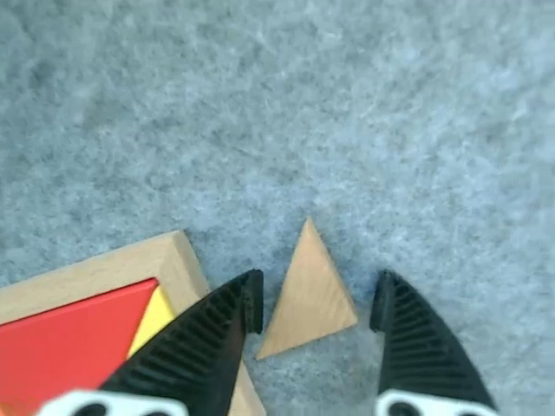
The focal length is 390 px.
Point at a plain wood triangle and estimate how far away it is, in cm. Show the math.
Pixel: (308, 290)
Opposite edges: (282, 288), (356, 314)
Apparent size = sqrt((356 - 282)^2 + (314 - 288)^2) = 78 px
True size: about 2.3 cm
Depth = focal length * true size / apparent size = 390 * 2.3 / 78 = 11.5 cm
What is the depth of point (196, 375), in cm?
8.3
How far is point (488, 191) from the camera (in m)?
0.107
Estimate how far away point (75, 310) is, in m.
0.122
